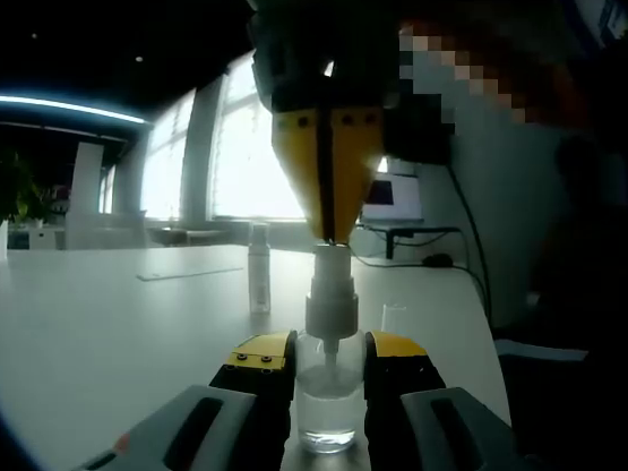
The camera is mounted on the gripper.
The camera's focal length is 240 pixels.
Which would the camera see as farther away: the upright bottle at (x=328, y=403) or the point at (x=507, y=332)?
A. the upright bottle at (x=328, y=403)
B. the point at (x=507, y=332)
B. the point at (x=507, y=332)

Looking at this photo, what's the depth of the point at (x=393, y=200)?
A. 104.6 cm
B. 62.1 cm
A. 104.6 cm

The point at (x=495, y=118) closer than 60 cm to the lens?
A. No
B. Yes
A. No

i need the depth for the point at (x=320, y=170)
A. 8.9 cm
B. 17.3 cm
A. 8.9 cm

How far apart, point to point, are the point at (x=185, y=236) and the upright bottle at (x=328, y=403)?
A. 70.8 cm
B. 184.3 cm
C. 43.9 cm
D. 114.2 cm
B. 184.3 cm

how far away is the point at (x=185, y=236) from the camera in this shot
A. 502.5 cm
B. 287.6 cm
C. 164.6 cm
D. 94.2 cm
C. 164.6 cm

